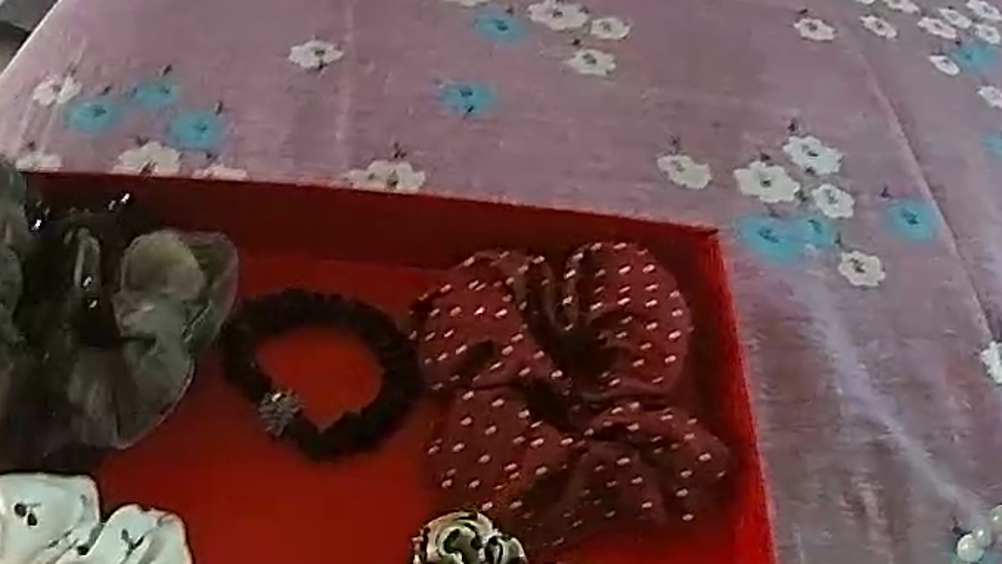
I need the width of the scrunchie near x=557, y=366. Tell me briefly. Best guess: 2.8in.
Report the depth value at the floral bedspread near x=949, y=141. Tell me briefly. 14.5in from the camera.
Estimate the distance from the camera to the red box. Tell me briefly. Roughly 9.4in.
